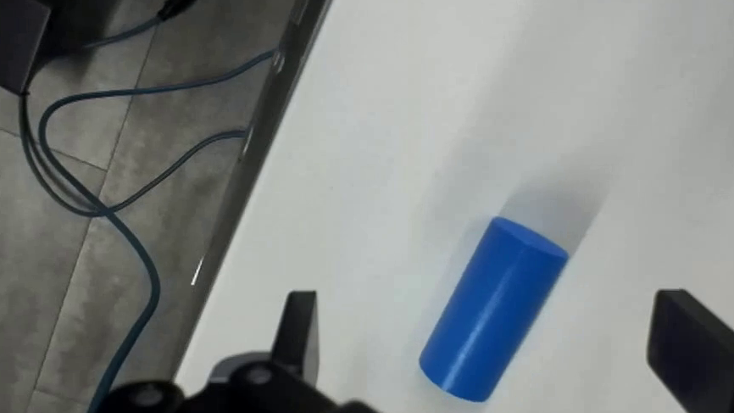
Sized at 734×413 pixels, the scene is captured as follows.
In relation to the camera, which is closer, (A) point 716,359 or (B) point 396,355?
(A) point 716,359

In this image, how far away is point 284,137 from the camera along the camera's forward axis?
20.7 cm

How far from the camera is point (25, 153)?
945 millimetres

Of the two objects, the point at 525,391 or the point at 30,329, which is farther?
the point at 30,329

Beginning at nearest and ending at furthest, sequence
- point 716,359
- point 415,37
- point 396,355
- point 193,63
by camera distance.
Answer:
point 716,359, point 415,37, point 396,355, point 193,63

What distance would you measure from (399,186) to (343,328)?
0.193 feet

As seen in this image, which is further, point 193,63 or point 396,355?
point 193,63

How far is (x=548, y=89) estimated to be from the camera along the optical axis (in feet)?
0.691

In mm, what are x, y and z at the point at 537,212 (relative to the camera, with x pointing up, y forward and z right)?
(-2, 224, 62)

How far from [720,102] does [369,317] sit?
146 mm

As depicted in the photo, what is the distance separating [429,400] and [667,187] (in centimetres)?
12.1

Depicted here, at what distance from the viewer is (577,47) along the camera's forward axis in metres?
0.207

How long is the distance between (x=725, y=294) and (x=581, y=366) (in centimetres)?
6.3

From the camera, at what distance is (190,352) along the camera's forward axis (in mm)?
230

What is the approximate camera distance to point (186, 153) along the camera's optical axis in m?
0.972

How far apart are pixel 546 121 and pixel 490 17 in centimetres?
4.0

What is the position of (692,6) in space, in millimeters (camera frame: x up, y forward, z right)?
(65, 206, 106)

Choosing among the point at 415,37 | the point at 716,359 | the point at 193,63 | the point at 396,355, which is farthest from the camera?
the point at 193,63

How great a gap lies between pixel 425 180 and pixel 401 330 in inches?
2.35

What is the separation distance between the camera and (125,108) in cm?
94.5

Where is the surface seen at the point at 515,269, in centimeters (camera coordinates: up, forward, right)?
(-2.1, 20.3, 4.9)

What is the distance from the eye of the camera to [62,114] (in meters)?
0.940

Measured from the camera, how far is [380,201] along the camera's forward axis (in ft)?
0.715
